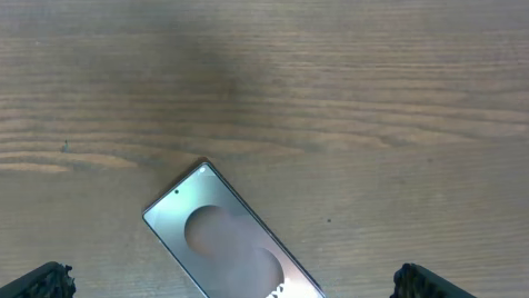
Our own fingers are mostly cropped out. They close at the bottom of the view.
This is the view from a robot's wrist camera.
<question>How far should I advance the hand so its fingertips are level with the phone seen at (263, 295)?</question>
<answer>That'd be 15.6 cm.</answer>
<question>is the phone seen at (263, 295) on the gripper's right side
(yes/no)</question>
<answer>Yes.</answer>
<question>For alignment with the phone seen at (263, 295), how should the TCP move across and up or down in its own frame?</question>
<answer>It's 2.4 cm to the right and 17.0 cm down.</answer>
